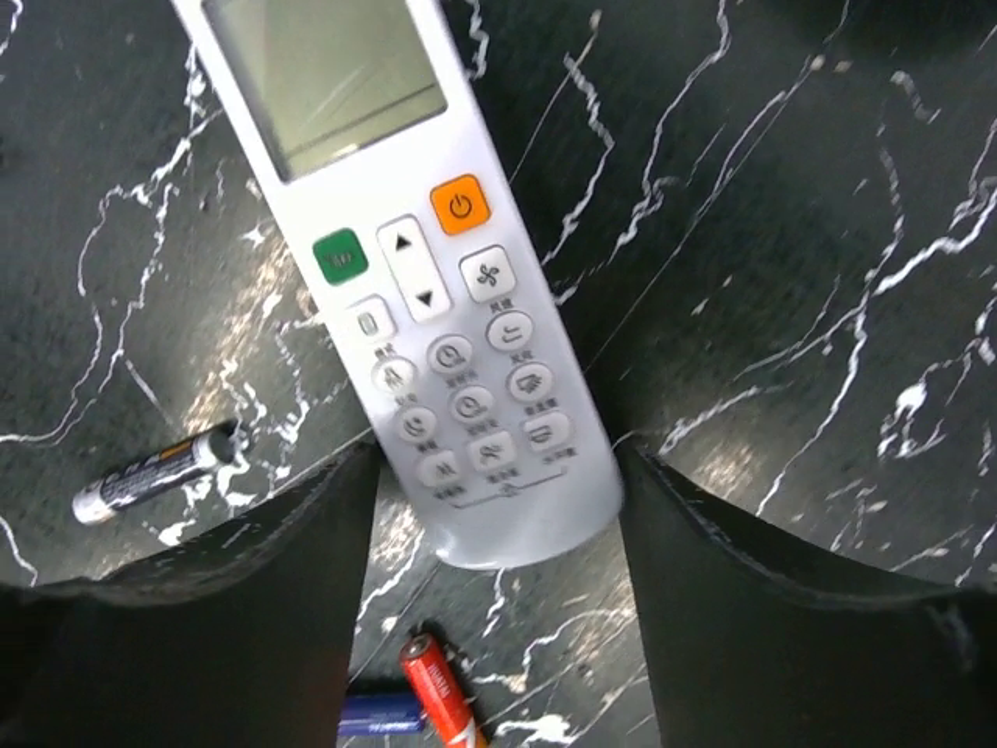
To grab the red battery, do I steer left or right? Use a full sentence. Relative to the end effector, the red battery falls on the left.
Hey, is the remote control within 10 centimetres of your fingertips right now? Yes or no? yes
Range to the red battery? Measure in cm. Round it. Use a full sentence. The z-distance from the camera to the red battery is 16 centimetres.
